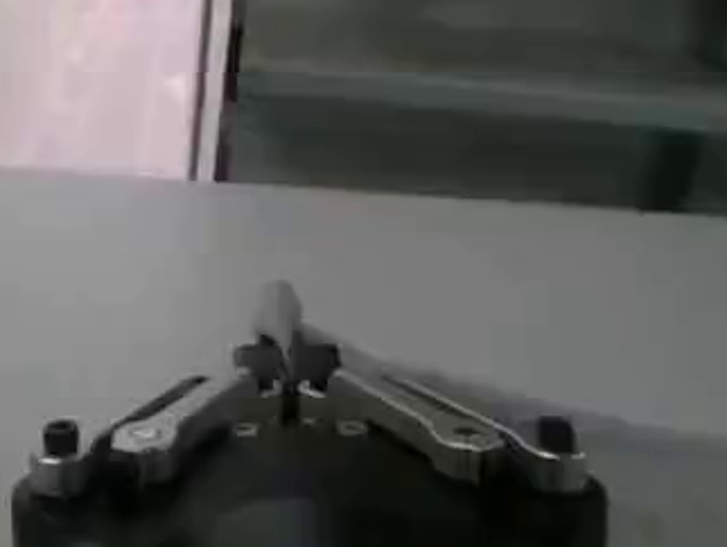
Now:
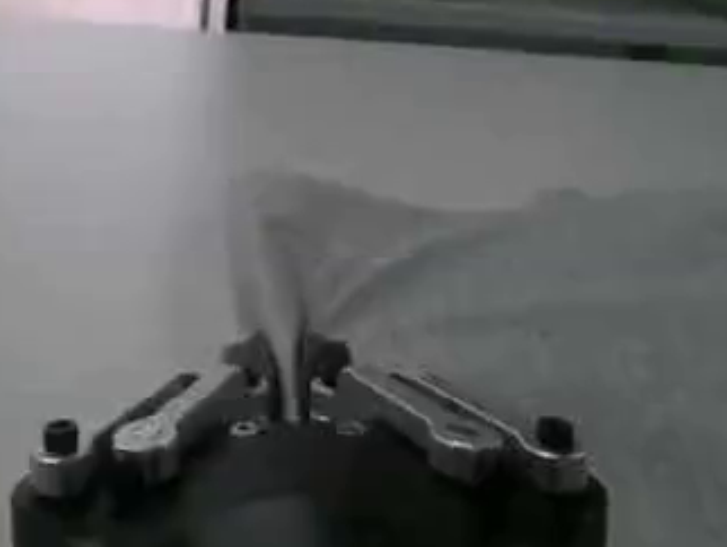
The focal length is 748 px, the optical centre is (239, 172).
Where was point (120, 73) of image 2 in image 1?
[55, 290]
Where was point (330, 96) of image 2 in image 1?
[353, 331]
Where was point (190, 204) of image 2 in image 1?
out of view
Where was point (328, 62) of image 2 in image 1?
[347, 246]
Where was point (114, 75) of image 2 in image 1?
[45, 294]
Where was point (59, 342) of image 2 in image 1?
out of view
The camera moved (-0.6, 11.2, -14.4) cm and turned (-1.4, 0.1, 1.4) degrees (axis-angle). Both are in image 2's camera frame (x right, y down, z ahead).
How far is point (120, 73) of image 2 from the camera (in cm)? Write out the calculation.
In image 1: (55, 290)
Lens distortion: small
With the camera's turn undone = (55, 290) rotated by (1.4, -0.1, -1.4) degrees = (57, 276)
Shift in y = 276 − 73 = 203 px
Pixels from centre = 276 − 172 = 104 px
Depth = (focal length × move down − pixels from centre × move ahead) / shift = (748 × 11.2 − 104 × (-14.4)) / 203 = (8377.6 − (-1497.6)) / 203 = 9875.2 / 203 = 48.6 cm
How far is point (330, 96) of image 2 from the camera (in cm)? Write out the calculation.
In image 1: (353, 331)
Lens distortion: small
With the camera's turn undone = (353, 331) rotated by (1.4, -0.1, -1.4) degrees = (355, 309)
Shift in y = 309 − 96 = 213 px
Pixels from centre = 309 − 172 = 137 px
Depth = (focal length × move down − pixels from centre × move ahead) / shift = (748 × 11.2 − 137 × (-14.4)) / 213 = (8377.6 − (-1972.8)) / 213 = 10350.4 / 213 = 48.6 cm
